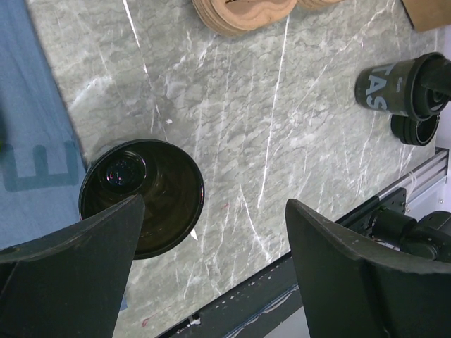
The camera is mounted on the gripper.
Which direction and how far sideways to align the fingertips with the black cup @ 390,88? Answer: Close to 23 cm right.
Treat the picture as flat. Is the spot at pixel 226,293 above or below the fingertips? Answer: In the picture, the spot at pixel 226,293 is below the fingertips.
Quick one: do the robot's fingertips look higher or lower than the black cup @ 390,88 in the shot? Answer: In the shot, the robot's fingertips appear lower than the black cup @ 390,88.
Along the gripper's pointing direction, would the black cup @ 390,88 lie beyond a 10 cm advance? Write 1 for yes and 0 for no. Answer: 1
